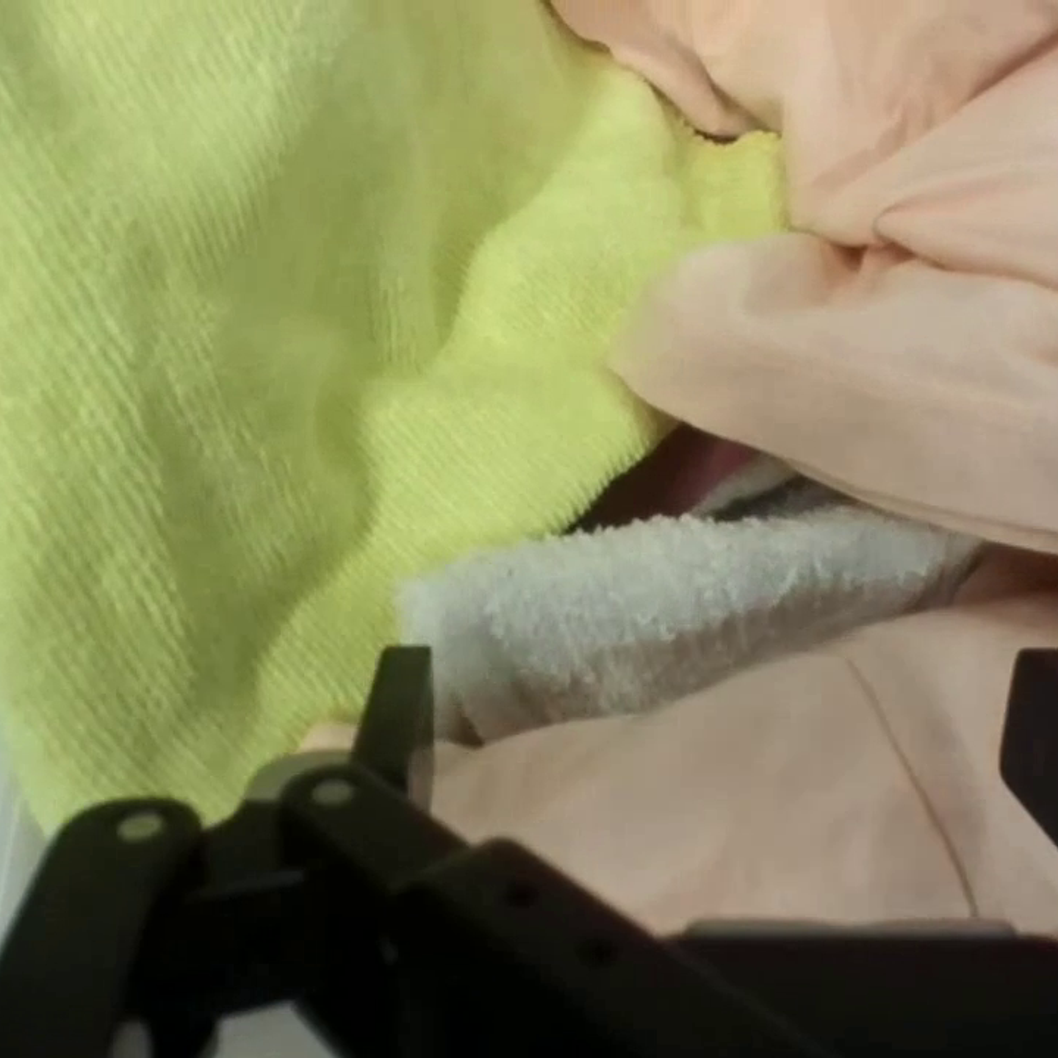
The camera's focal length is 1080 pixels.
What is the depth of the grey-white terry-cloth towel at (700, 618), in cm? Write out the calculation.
Physical size ≈ 2.8 cm
Edges: (666, 517), (720, 677)
Apparent size = √((720 - 666)² + (677 - 517)²) = 169 px
Distance = focal length · physical size / apparent size = 1080 · 2.8 / 169 = 17.9 cm
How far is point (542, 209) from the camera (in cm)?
20.4
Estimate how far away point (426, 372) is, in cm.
18.1
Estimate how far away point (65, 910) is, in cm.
9.5
